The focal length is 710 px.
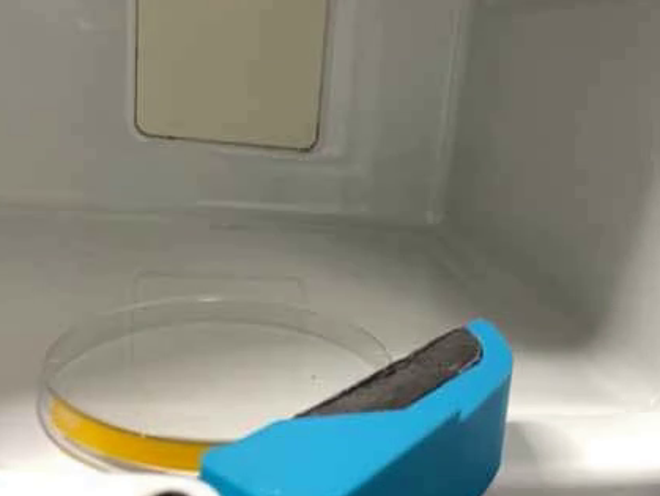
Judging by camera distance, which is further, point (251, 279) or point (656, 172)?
point (251, 279)

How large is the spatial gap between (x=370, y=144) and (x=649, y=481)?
0.880ft

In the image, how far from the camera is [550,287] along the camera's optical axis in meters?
0.286

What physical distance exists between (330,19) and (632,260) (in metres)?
0.224

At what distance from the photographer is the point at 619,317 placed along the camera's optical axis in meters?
0.234

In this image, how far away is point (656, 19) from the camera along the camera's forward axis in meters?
0.225

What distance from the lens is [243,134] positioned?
39.9 centimetres

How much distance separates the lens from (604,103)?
0.254m

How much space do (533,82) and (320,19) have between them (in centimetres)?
12.6

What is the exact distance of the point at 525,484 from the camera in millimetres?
168

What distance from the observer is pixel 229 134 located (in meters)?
0.398

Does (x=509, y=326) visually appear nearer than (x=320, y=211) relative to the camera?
Yes

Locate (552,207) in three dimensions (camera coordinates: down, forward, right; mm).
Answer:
(-17, 291, 93)

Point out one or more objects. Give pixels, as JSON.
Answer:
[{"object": "clear petri dish", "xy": [136, 441]}]

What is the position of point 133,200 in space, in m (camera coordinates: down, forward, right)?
(-0.026, 0.404, -0.109)

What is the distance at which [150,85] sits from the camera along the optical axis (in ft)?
1.273

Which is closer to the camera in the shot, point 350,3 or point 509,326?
point 509,326
